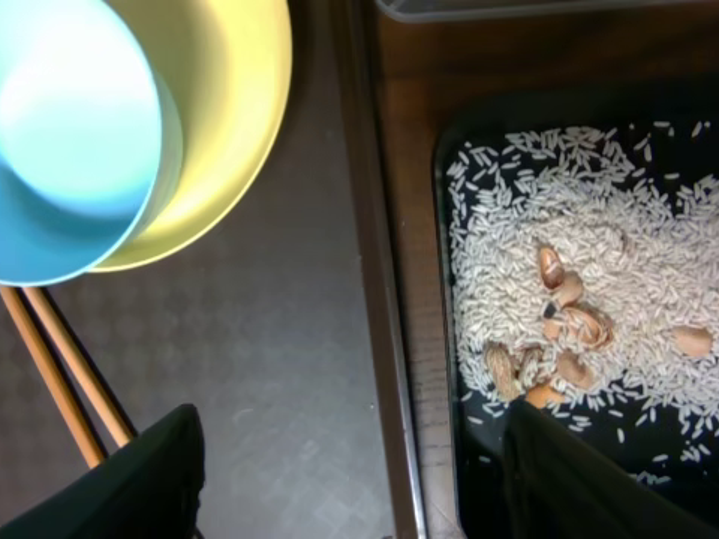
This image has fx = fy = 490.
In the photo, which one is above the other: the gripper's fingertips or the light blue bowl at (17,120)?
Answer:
the light blue bowl at (17,120)
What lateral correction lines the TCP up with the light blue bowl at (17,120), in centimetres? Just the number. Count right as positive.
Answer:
-15.8
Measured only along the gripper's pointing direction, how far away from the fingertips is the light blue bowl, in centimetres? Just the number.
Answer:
16.7
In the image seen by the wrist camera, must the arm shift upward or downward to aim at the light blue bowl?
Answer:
up
